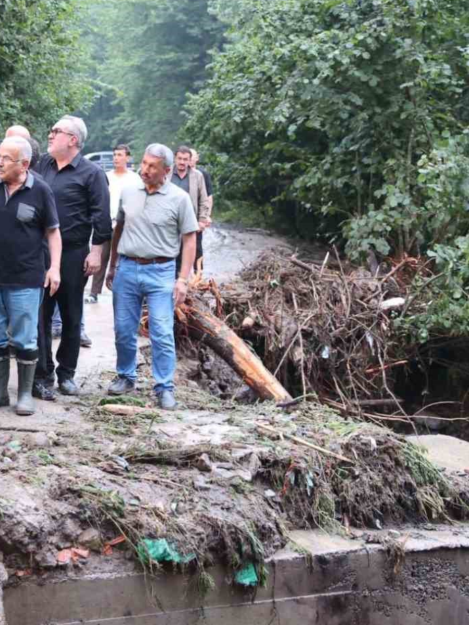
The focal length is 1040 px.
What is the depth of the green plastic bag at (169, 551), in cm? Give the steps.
Opposite edges: (138, 551), (193, 554)
Physical span ≈ 28.0 cm
Apparent span = √((193 − 138)² + (554 − 551)²) = 55 px
Distance = focal length × physical span ÷ apparent span = 1040 × 28.0 ÷ 55 = 529.5 cm
